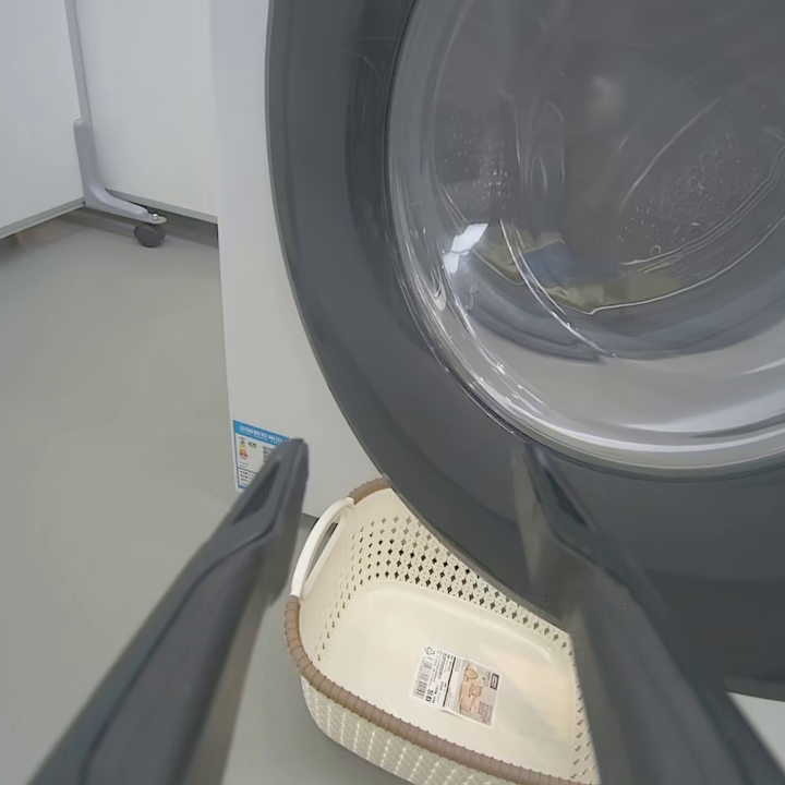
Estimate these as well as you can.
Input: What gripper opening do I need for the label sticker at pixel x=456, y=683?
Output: 5.0 cm
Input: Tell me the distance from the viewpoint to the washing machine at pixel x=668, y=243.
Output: 37.9 cm
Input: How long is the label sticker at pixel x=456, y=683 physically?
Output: 8.0 cm
